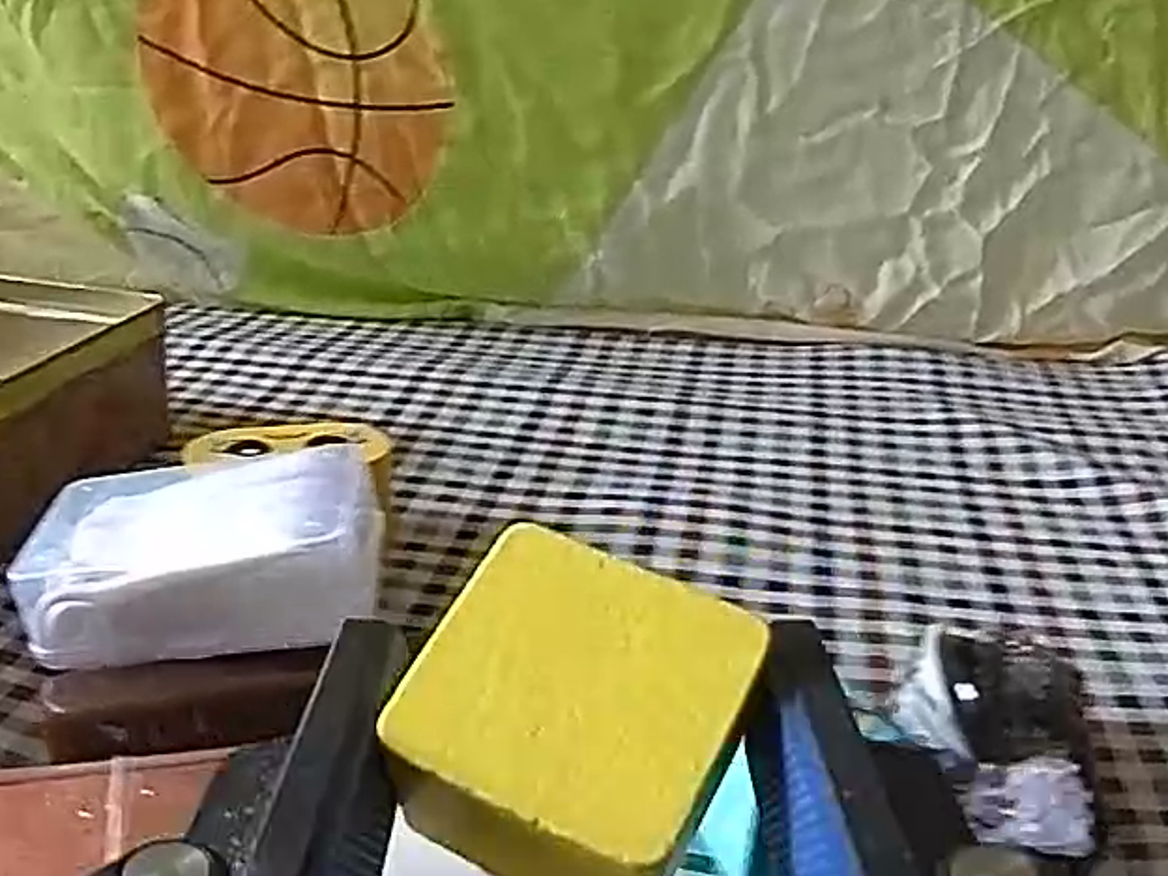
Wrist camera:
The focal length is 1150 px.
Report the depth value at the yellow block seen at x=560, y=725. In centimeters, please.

10.0

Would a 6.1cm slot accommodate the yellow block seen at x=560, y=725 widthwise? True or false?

True

